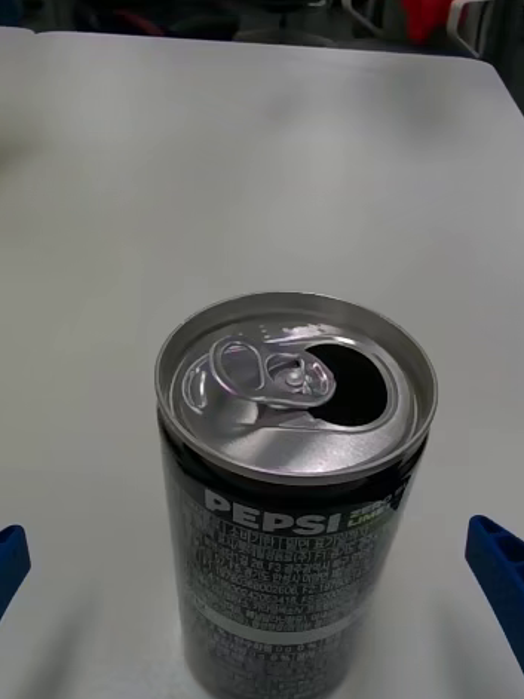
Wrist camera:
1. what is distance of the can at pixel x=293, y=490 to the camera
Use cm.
9.3 cm.
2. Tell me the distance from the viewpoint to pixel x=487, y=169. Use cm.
47.1 cm.
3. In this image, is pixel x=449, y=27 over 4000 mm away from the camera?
No.
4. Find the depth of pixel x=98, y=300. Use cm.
30.9 cm.
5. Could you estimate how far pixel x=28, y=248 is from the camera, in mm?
349 mm.
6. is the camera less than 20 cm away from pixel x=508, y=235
No.
